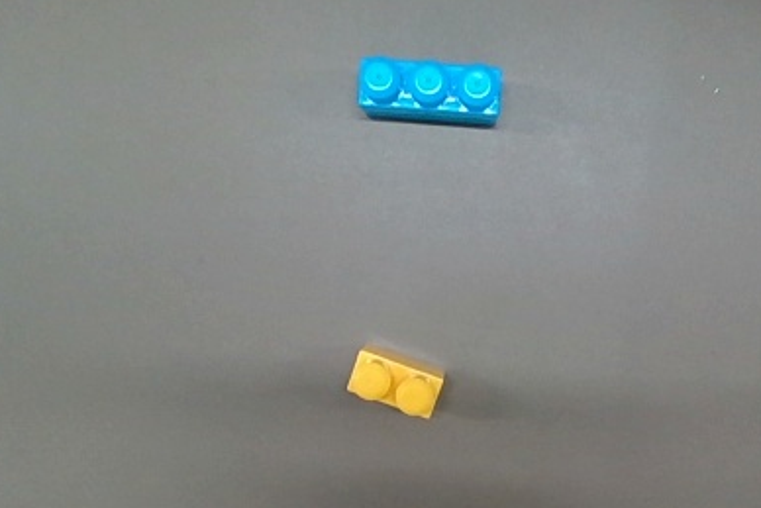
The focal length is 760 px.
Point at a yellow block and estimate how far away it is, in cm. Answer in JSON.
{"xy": [403, 383], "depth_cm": 52.6}
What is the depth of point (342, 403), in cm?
57.6
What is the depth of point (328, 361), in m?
0.57
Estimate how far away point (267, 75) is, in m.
0.54
